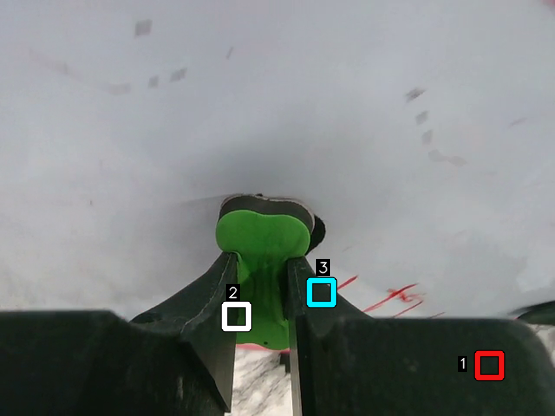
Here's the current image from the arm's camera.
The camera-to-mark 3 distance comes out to 4 inches.
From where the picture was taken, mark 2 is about 5 inches away.
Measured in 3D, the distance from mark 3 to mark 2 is 2 inches.
